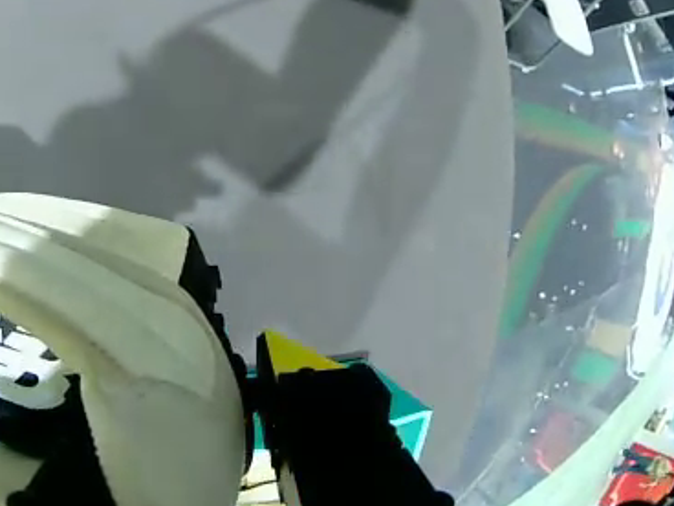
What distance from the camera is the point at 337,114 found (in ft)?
1.390

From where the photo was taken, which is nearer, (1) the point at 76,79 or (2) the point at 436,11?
(1) the point at 76,79

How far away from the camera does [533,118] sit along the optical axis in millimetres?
1812

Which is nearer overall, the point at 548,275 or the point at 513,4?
the point at 513,4

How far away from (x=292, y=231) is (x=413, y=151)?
0.626ft

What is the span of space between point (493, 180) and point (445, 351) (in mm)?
265

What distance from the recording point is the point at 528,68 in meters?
1.740

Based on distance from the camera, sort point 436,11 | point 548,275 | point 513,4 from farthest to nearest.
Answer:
point 548,275, point 513,4, point 436,11

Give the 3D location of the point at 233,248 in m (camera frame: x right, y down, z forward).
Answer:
(-0.107, -0.004, 0.394)

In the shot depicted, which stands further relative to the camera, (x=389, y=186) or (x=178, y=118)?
(x=389, y=186)

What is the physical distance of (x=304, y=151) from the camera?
0.413 m

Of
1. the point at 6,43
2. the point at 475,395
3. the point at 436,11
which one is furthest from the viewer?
the point at 475,395

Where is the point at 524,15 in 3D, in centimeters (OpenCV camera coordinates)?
(115.6, -123.3, 171.2)

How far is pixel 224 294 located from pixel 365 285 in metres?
0.173

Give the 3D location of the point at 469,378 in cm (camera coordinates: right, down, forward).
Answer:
(23.5, 21.7, 61.8)

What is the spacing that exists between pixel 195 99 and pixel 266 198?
0.128m

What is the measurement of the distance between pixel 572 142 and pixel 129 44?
2492 mm

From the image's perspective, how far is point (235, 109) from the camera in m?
0.369

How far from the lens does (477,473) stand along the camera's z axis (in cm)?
222.0

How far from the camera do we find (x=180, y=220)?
0.364 m

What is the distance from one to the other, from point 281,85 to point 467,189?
0.307m

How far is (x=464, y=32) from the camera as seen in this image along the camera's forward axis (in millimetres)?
501

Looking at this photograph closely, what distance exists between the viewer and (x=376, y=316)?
0.495 meters
